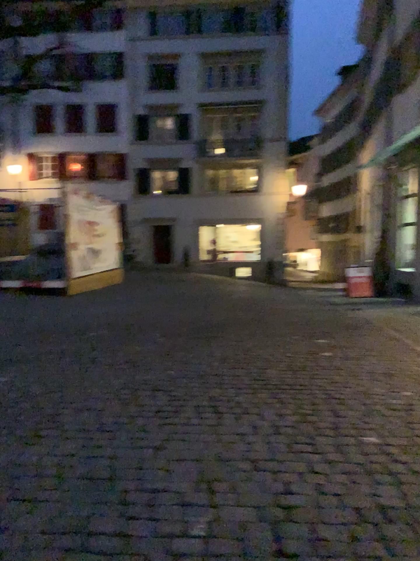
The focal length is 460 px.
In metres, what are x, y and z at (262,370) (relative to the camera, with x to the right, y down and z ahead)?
(0.55, 0.99, 4.78)

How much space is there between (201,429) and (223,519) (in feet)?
3.47

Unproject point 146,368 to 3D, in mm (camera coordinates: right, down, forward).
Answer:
(-643, 963, 4773)

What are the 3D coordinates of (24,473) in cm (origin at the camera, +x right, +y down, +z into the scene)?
(-103, 111, 258)

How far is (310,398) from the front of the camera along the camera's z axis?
12.8 feet

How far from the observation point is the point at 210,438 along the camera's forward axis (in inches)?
122

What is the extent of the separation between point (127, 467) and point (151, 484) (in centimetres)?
24

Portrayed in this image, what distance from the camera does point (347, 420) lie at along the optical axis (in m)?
3.44

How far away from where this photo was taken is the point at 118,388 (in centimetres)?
412

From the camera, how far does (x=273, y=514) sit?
224cm

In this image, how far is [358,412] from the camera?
11.9 feet

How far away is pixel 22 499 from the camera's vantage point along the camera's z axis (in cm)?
233

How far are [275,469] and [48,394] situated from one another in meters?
2.10

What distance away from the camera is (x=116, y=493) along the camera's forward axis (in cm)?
241

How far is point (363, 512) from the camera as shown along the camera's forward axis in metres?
2.27
